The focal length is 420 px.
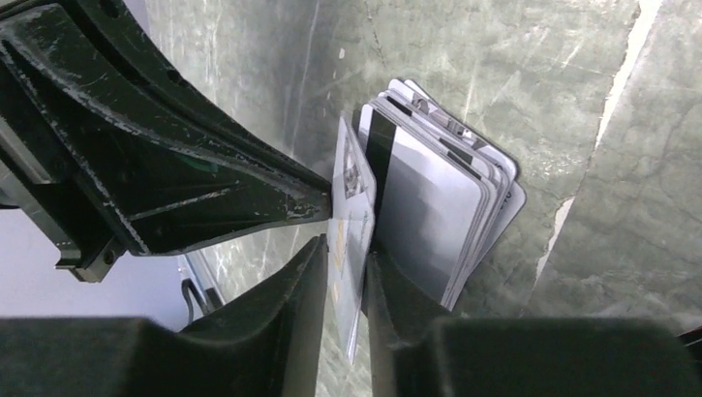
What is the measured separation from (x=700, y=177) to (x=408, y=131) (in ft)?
0.231

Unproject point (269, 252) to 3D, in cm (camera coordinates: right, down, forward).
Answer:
(-5.7, 3.7, 29.6)

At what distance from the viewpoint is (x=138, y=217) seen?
0.171 metres

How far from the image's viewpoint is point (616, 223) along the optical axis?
0.087 meters

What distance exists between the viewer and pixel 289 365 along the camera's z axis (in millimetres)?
79

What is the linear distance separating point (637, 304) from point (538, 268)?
2.4cm

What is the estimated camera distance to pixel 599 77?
0.083 m

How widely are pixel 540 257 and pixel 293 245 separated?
0.554 feet

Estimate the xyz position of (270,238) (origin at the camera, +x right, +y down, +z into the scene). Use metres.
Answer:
(-0.054, 0.027, 0.286)

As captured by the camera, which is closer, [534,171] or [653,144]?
[653,144]

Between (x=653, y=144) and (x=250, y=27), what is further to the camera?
(x=250, y=27)

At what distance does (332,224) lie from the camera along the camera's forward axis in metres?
0.178

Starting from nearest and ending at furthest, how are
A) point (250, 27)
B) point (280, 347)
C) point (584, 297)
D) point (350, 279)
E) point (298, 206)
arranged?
point (280, 347), point (584, 297), point (350, 279), point (298, 206), point (250, 27)

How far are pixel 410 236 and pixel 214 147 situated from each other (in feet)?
0.268

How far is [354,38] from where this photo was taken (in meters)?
0.151

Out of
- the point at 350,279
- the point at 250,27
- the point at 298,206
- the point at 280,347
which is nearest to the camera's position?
the point at 280,347

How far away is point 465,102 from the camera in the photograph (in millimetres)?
114

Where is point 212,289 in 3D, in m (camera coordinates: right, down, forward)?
(-0.167, 0.109, 0.513)

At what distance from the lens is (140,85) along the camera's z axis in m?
0.156

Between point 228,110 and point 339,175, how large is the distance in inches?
6.53

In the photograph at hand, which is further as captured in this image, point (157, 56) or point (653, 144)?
point (157, 56)

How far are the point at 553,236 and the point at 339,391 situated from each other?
0.616 feet

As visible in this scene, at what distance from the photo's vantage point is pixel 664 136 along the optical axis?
7.6 centimetres
